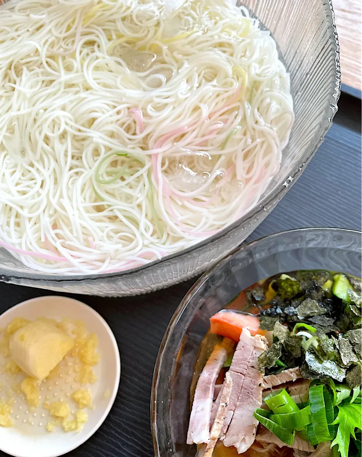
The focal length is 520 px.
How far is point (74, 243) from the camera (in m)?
0.29
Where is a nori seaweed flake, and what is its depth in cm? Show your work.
Pixel: (325, 367)
Edge pixels: (305, 357), (344, 377)
Size in the image = √((344 − 305)² + (377 − 357)²) = 44 px
Physical size ≈ 2.2 cm
Depth = focal length × physical size ÷ size in the image = 520 × 2.2 ÷ 44 = 26.0 cm
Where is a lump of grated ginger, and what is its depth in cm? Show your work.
Pixel: (31, 391)
Edge pixels: (27, 377), (36, 407)
Size in the image = √((36 − 27)² + (407 − 377)²) = 31 px
Physical size ≈ 1.7 cm
Depth = focal length × physical size ÷ size in the image = 520 × 1.7 ÷ 31 = 28.5 cm
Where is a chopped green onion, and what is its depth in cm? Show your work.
Pixel: (321, 413)
Edge pixels: (319, 384), (322, 442)
Size in the image = √((322 − 319)² + (442 − 384)²) = 58 px
Physical size ≈ 2.8 cm
Depth = focal length × physical size ÷ size in the image = 520 × 2.8 ÷ 58 = 25.1 cm
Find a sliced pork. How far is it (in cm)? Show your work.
Pixel: (247, 401)
Edge pixels: (238, 452), (261, 336)
Size in the image = √((261 − 238)² + (452 − 336)²) = 118 px
Physical size ≈ 6.1 cm
Depth = focal length × physical size ÷ size in the image = 520 × 6.1 ÷ 118 = 26.9 cm
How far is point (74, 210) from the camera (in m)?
0.29
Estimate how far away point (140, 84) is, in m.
0.32
